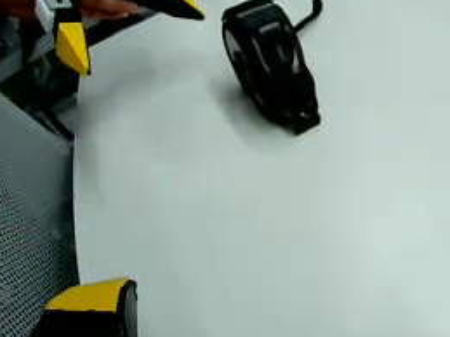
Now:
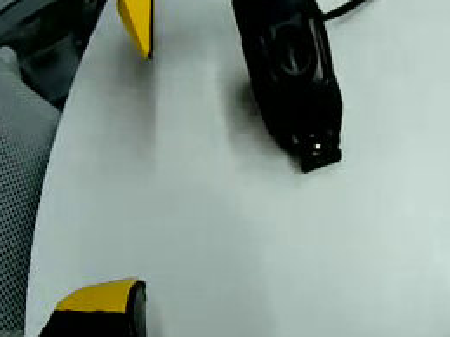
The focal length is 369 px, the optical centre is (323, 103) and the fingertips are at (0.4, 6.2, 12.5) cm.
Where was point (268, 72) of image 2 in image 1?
[261, 64]
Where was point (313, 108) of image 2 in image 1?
[296, 86]
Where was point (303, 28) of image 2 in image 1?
[282, 31]
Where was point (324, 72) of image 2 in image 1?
[298, 62]
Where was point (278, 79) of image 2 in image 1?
[270, 68]
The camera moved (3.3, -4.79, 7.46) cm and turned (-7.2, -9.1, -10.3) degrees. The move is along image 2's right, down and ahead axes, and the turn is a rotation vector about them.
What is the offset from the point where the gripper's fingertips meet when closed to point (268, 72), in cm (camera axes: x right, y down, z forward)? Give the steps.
Same point in image 1: (261, 64)
Lens distortion: small
Without the rotation = (261, 64) rotated by (7.2, 9.1, 10.3) degrees = (331, 12)
Shift in x = 331 − 268 = 63 px
Pixels from centre = 331 − 323 = 8 px
Depth = (focal length × move right − pixels from centre × move ahead) ÷ shift = (369 × 3.3 − 8 × 7.46) ÷ 63 = (1217.7 − 59.68) ÷ 63 = 1158.02 ÷ 63 = 18.4 cm
Right of the camera = (x − centre x) × depth ÷ focal length = (268 − 323) × 18.4 ÷ 369 = -2.7 cm
Down from the camera = (y − centre y) × depth ÷ focal length = (72 − 103) × 18.4 ÷ 369 = -1.5 cm
Offset = (right, down, depth) − fingertips = (-2.7, -1.5, 18.4) − (0.4, 6.2, 12.5) = (-3.1, -7.7, 5.9) cm
Between the fingers? no
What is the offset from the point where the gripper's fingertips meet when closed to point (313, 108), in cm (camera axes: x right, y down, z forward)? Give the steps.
Same point in image 1: (296, 86)
Lens distortion: small
Without the rotation = (296, 86) rotated by (7.2, 9.1, 10.3) degrees = (362, 40)
Shift in y = 40 − 108 = -68 px
Pixels from centre = 40 − 103 = -63 px
Depth = (focal length × move down − pixels from centre × move ahead) ÷ shift = (369 × (-4.79) − (-63) × 7.46) ÷ (-68) = (-1767.51 − (-469.98)) ÷ (-68) = -1297.53 ÷ (-68) = 19.1 cm
Right of the camera = (x − centre x) × depth ÷ focal length = (313 − 323) × 19.1 ÷ 369 = -0.5 cm
Down from the camera = (y − centre y) × depth ÷ focal length = (108 − 103) × 19.1 ÷ 369 = 0.3 cm
Offset = (right, down, depth) − fingertips = (-0.5, 0.3, 19.1) − (0.4, 6.2, 12.5) = (-0.9, -5.9, 6.6) cm
Between the fingers? no
